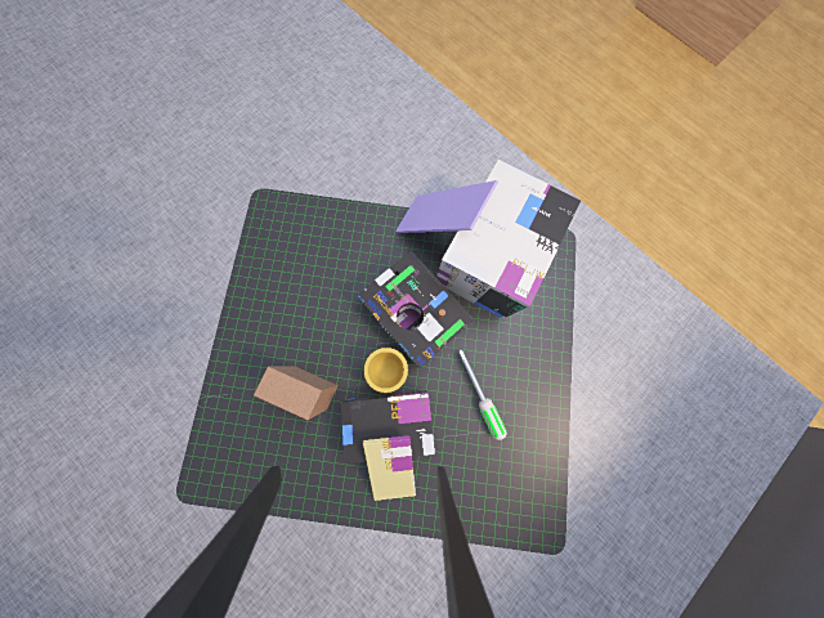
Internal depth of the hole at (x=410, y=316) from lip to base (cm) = 4 centimetres
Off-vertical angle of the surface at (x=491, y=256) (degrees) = 90 degrees
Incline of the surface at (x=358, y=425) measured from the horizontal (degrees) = 0 degrees
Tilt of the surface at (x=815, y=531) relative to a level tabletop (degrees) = 90 degrees
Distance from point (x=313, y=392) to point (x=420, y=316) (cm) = 16 centimetres
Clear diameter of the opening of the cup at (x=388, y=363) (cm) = 4 centimetres
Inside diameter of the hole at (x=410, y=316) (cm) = 3 centimetres
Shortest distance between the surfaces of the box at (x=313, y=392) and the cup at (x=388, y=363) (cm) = 4 centimetres
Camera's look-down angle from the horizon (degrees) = 79 degrees
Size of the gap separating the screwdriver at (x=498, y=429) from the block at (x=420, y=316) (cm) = 2 centimetres
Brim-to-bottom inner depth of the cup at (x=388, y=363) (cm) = 4 centimetres
